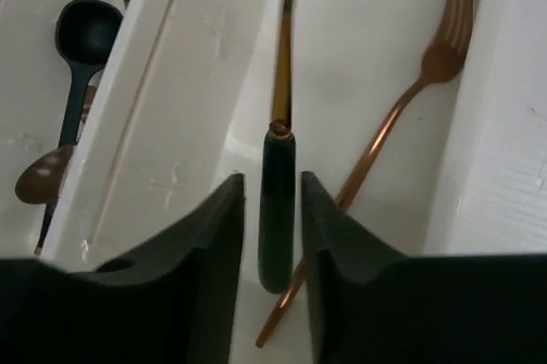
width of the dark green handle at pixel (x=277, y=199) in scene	1.2 centimetres.
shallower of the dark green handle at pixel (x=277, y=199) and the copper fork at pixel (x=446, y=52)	The dark green handle.
